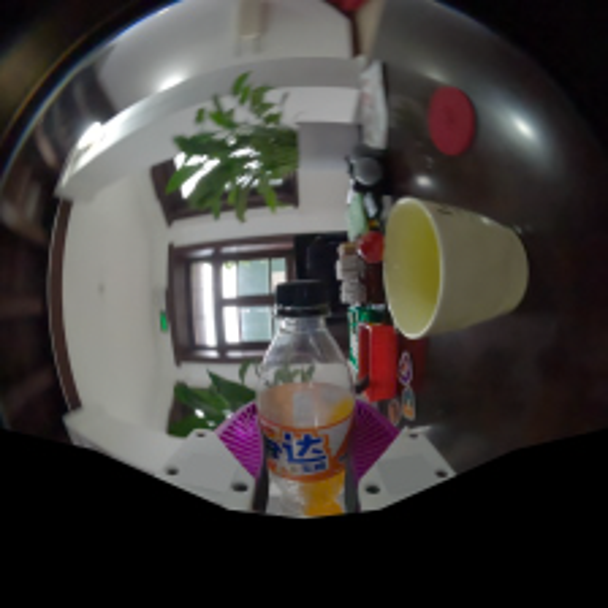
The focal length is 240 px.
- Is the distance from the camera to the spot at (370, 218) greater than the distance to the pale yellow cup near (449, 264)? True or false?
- true
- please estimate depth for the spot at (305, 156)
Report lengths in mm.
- 499 millimetres.
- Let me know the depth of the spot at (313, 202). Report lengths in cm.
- 333.7 centimetres or so.
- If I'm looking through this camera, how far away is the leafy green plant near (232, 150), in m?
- Somewhere near 0.548 metres.
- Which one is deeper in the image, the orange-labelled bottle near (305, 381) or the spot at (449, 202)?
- The spot at (449, 202) lies farther out.
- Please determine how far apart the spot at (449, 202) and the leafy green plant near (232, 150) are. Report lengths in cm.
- It's about 59.3 centimetres.
